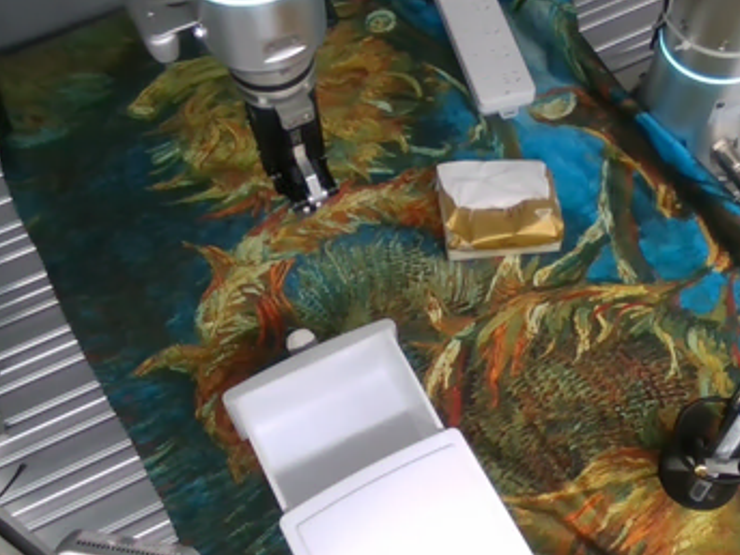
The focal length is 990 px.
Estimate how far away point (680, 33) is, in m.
1.05
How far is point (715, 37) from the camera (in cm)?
102.4
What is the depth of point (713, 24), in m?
1.01
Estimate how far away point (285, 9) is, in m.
0.70
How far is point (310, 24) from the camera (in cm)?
73.2
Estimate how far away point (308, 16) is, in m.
0.72
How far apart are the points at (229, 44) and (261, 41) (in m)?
0.03
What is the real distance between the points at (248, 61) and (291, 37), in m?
0.04
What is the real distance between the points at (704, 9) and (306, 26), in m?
0.47
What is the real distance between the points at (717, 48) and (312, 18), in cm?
48.8
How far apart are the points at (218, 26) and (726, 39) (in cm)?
55.2
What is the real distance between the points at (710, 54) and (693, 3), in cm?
6.1
